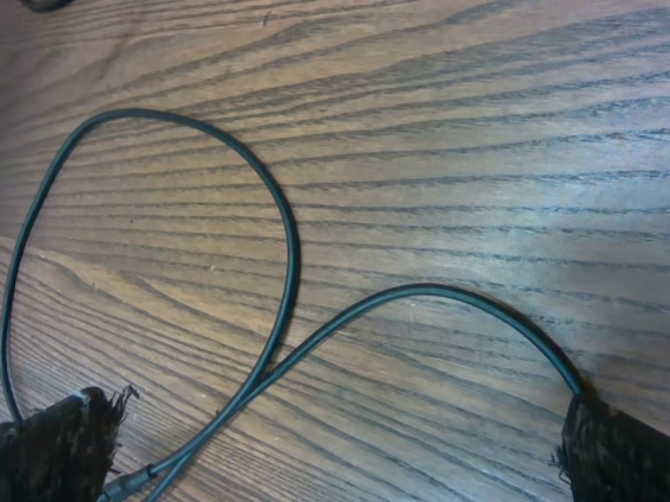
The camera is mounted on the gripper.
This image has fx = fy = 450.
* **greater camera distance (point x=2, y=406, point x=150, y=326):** Point x=2, y=406.
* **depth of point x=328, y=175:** 17 centimetres.
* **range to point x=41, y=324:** 27 centimetres.
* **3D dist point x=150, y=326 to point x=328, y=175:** 12 centimetres.
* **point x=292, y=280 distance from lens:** 18 centimetres.
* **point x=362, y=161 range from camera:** 17 centimetres.
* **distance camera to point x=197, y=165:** 21 centimetres.
